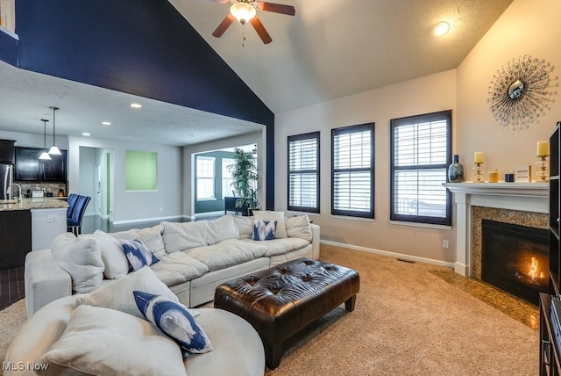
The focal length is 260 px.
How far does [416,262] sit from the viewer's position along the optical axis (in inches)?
168

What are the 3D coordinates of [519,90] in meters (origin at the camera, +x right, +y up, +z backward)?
(2.77, 1.12, -3.06)

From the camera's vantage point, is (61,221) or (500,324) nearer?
(500,324)

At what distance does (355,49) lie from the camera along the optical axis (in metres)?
4.17

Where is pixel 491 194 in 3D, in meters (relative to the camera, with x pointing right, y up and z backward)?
(2.64, -0.08, -3.31)

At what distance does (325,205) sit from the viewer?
5.54 metres

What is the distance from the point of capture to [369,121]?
15.9 feet

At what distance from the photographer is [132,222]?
8078 millimetres

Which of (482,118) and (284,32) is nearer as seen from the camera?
(482,118)

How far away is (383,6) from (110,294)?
166 inches

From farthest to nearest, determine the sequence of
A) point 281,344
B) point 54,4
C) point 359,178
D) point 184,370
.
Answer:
point 359,178 → point 54,4 → point 281,344 → point 184,370

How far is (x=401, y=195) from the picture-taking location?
4504mm

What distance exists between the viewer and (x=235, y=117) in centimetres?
539

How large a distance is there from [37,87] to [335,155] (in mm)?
4803

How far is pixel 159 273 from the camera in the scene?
8.07 ft

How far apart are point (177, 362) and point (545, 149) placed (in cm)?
366

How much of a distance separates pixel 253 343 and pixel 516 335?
2341 millimetres

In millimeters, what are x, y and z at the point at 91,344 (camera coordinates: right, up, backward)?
(-637, -527, -892)

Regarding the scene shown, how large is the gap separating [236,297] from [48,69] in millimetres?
3499

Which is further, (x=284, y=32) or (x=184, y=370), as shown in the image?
(x=284, y=32)

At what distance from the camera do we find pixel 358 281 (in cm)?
261

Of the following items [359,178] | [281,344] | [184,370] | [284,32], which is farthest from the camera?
[359,178]

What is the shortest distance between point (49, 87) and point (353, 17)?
168 inches
